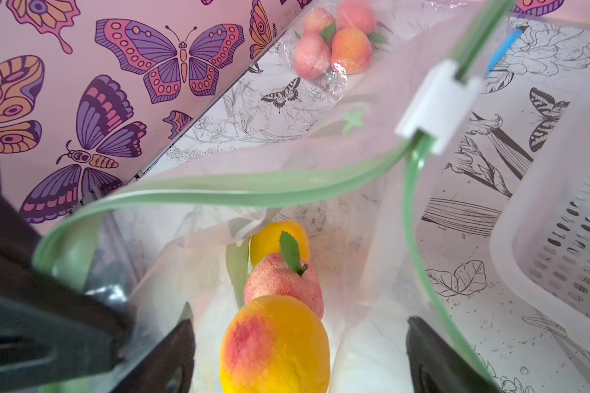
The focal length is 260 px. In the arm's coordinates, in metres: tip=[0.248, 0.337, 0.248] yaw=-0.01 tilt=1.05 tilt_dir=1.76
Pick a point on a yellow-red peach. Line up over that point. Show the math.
Yellow-red peach: at (276, 361)
Going straight down, the gripper lands at: (372, 352)
Error right in the picture ≈ -0.032 m
Error up in the picture ≈ -0.007 m
Picture right, in the arm's axes = (cos(yaw), sin(yaw)) = (cos(-0.01), sin(-0.01)) = (1.000, -0.010)
Picture up, in the arm's axes = (-sin(yaw), cos(yaw)) = (0.010, 1.000)
Move = error right * picture right + error up * picture up = -0.032 * (1.000, -0.010) + (-0.007) * (0.010, 1.000) = (-0.032, -0.007) m
New position = tip + move = (0.248, 0.337) + (-0.032, -0.007) = (0.216, 0.330) m
Length of the move = sqrt((-0.032)^2 + (-0.007)^2) = 0.033 m
Lined up before the move (within 0.02 m)? 0.033 >= 0.02, so no
